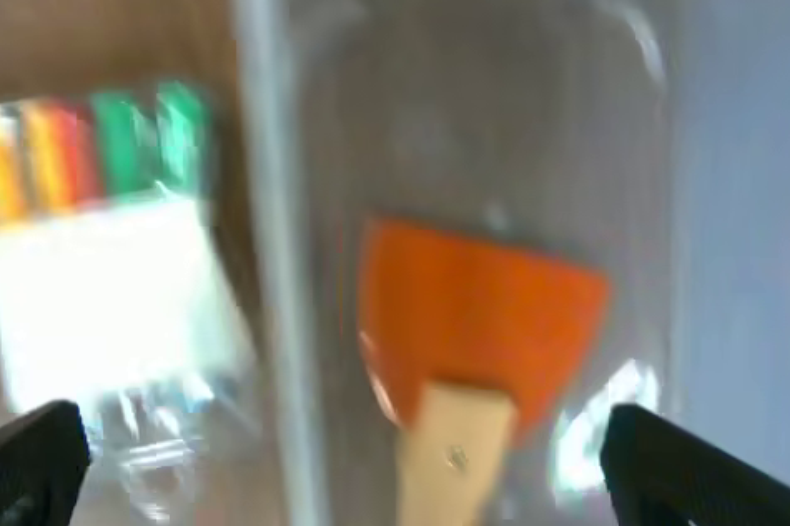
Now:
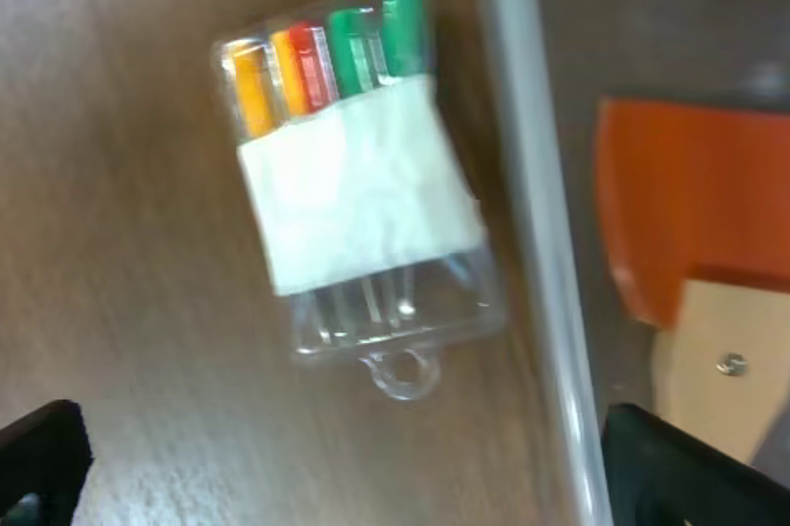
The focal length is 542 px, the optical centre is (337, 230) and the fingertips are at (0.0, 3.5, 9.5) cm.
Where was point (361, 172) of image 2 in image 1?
[123, 288]
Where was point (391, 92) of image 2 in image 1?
[163, 208]
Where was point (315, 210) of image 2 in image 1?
[64, 321]
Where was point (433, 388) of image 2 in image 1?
[189, 504]
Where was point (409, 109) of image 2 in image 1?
[182, 228]
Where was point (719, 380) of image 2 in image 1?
[446, 472]
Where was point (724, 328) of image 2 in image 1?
[451, 425]
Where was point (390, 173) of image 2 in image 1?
[156, 293]
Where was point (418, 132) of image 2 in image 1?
[187, 250]
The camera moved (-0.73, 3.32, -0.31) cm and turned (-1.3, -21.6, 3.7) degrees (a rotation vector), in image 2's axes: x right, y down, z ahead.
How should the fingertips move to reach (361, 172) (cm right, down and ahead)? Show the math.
Match in image 1: (123, 288)
Lens distortion: small
With the camera's turn undone = (123, 288) rotated by (1.3, 21.6, -3.7) degrees = (341, 278)
Shift in y = 278 - 172 = 106 px
Pixels from centre = 278 - 230 = 48 px
Depth = (focal length * move down - pixels from centre * move ahead) / shift = (542 * 3.32 - 48 * (-0.31)) / 106 = (1799.44 - (-14.88)) / 106 = 1814.32 / 106 = 17.1 cm
Right of the camera = (x - centre x) * depth / focal length = (361 - 337) * 17.1 / 542 = 0.8 cm
Down from the camera = (y - centre y) * depth / focal length = (172 - 230) * 17.1 / 542 = -1.8 cm
Offset = (right, down, depth) - fingertips = (0.8, -1.8, 17.1) - (0.0, 3.5, 9.5) = (0.8, -5.3, 7.6) cm
If I closed now, would that point be between the fingertips? no
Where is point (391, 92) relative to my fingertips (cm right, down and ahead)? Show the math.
Match in image 1: (163, 208)
Lens distortion: small
With the camera's turn undone = (163, 208) rotated by (1.3, 21.6, -3.7) degrees = (371, 201)
Shift in y = 201 - 92 = 109 px
Pixels from centre = 201 - 230 = -29 px
Depth = (focal length * move down - pixels from centre * move ahead) / shift = (542 * 3.32 - (-29) * (-0.31)) / 109 = (1799.44 - 8.99) / 109 = 1790.45 / 109 = 16.4 cm
Right of the camera = (x - centre x) * depth / focal length = (391 - 337) * 16.4 / 542 = 1.6 cm
Down from the camera = (y - centre y) * depth / focal length = (92 - 230) * 16.4 / 542 = -4.2 cm
Offset = (right, down, depth) - fingertips = (1.6, -4.2, 16.4) - (0.0, 3.5, 9.5) = (1.6, -7.7, 6.9) cm
If I closed now, would that point be between the fingertips? no
